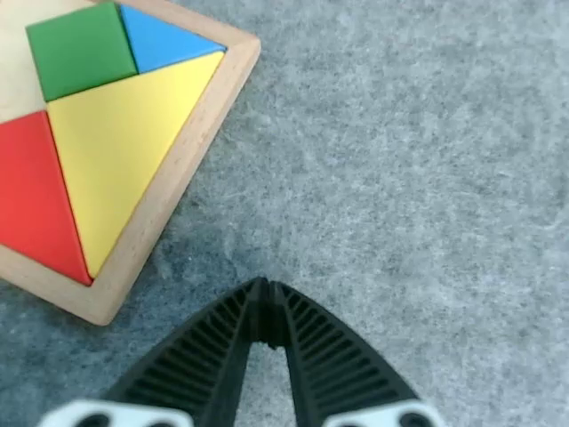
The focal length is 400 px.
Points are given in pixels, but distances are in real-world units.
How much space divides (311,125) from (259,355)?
88mm

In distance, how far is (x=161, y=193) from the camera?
14.1 centimetres

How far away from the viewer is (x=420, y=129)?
16.0 cm

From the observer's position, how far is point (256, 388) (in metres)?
0.134

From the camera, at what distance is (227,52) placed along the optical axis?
0.155 m

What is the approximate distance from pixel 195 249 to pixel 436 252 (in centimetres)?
8.8

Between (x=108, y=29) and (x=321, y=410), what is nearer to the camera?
(x=321, y=410)

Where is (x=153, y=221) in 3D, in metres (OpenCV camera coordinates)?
(-0.049, 0.002, 0.138)

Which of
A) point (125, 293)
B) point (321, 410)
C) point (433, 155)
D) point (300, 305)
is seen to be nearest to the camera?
point (321, 410)

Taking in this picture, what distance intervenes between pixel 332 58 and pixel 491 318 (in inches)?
4.63

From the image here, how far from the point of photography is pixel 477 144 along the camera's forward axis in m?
0.160

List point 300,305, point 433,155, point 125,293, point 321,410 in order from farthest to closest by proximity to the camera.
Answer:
point 433,155 > point 125,293 > point 300,305 > point 321,410

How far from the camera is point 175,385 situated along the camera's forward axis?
3.31 inches

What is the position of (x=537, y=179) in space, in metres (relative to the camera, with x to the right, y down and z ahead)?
(0.094, -0.013, 0.157)

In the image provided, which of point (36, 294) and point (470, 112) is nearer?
point (36, 294)

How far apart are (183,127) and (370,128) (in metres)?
0.072

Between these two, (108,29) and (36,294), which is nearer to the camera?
(36,294)

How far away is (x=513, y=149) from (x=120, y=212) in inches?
5.90

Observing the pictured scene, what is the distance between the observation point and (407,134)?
0.160m

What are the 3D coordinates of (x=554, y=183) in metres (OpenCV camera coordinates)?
(0.101, -0.012, 0.156)

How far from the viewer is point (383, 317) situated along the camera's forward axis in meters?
0.142

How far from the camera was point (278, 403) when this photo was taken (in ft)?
0.437
